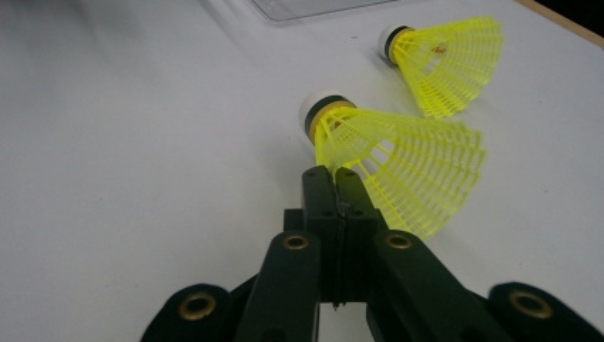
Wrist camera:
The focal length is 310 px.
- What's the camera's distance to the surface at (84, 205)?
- Approx. 141 millimeters.
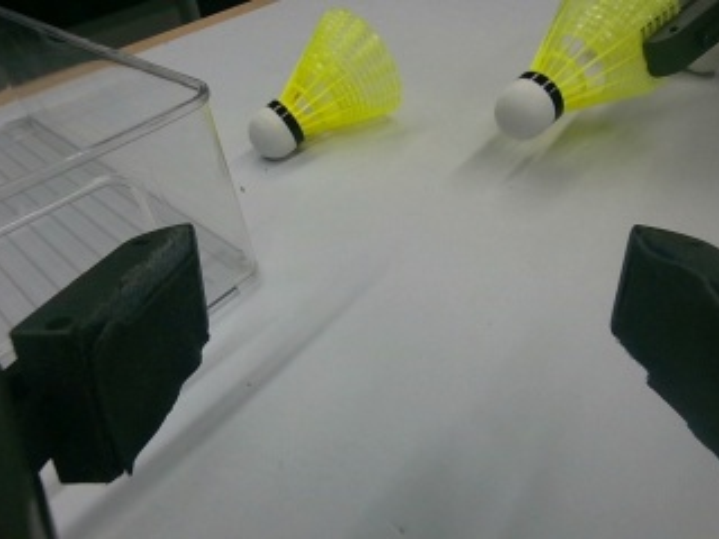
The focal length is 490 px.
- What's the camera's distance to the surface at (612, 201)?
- Approx. 219 millimeters.
